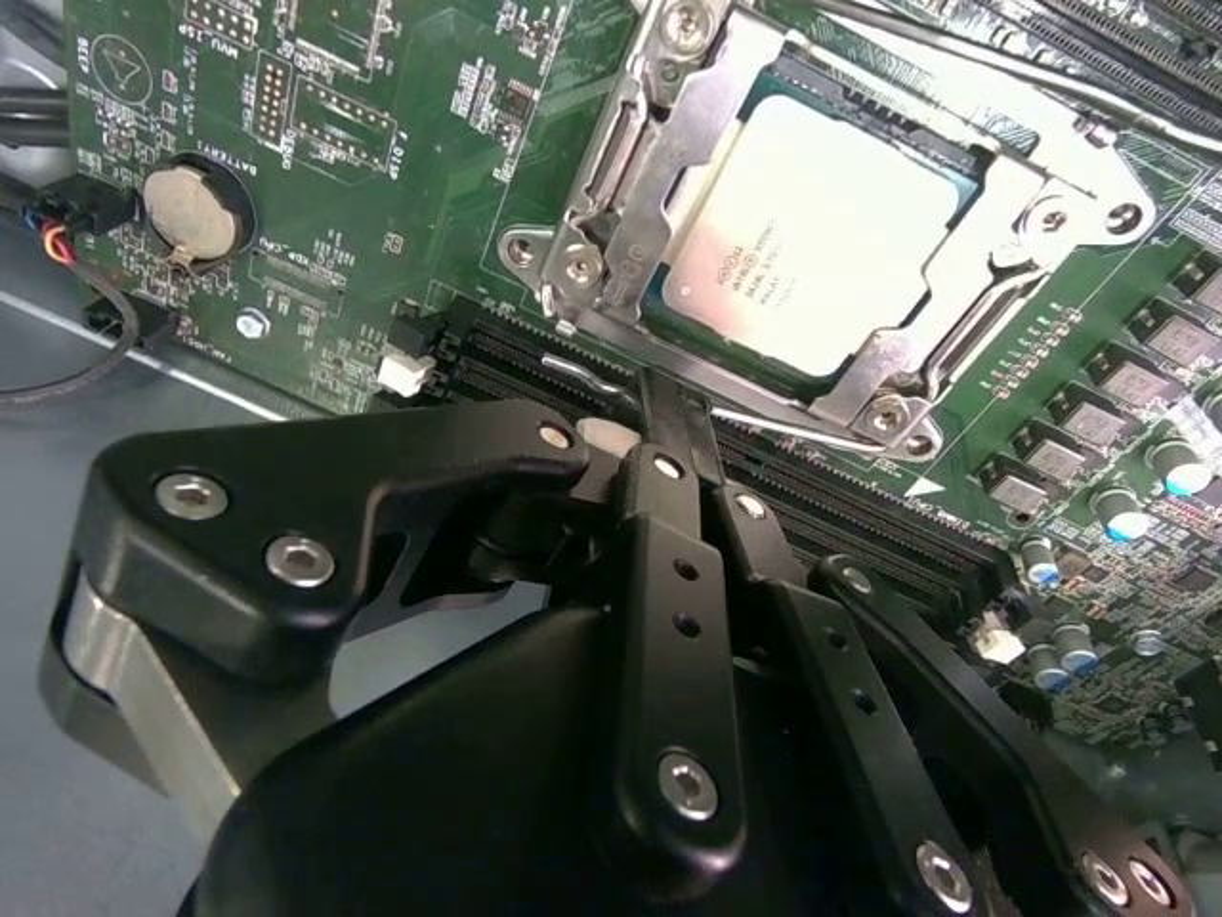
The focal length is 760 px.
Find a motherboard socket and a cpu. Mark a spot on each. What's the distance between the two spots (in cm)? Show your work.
Motherboard socket: at (592, 180), depth ≈ 13.8 cm
Cpu: at (839, 232), depth ≈ 13.4 cm
Difference across the image ≈ 4.5 cm
Depth difference = 13.8 - 13.4 = 0.4 cm
Straight-line distance = √(difference across the image² + depth difference²) = √(4.5² + 0.4²) = 4.5 cm
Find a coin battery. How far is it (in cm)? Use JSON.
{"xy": [195, 209], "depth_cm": 15.6}
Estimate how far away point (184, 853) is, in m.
0.116
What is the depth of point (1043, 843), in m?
0.081
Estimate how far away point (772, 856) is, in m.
0.069
